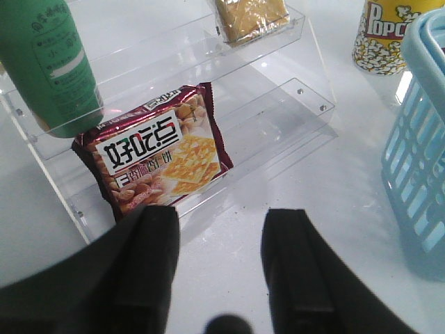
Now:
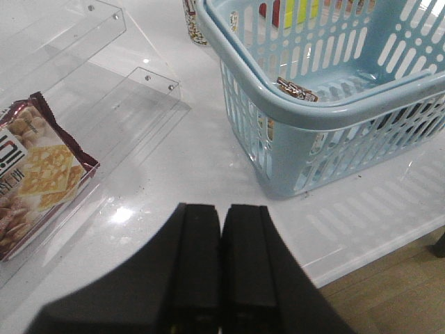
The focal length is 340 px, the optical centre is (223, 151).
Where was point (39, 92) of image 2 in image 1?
[209, 83]
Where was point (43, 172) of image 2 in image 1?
[187, 160]
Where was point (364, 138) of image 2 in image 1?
out of view
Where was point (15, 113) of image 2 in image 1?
[184, 97]
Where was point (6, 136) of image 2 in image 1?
[170, 118]
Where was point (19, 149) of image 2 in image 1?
[176, 132]
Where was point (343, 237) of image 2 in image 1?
out of view
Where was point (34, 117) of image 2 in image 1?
[198, 106]
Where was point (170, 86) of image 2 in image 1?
[323, 106]
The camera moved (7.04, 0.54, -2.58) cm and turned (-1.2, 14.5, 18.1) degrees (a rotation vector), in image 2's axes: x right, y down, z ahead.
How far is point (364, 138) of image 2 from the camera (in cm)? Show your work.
Match in image 1: out of view, so can't triangulate
Depth: about 35.3 cm
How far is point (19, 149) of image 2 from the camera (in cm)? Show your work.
Match in image 1: (176, 132)
Lens distortion: small
With the camera's turn undone = (176, 132) rotated by (1.2, -14.5, -18.1) degrees = (79, 154)
Shift in x = 79 - 19 = 60 px
Pixels from centre = 79 - 223 = -144 px
Depth = (focal length * move right - pixels from centre * move ahead) / shift = (340 * 7.04 - (-144) * (-2.58)) / 60 = (2393.6 - 371.52) / 60 = 2022.08 / 60 = 33.7 cm
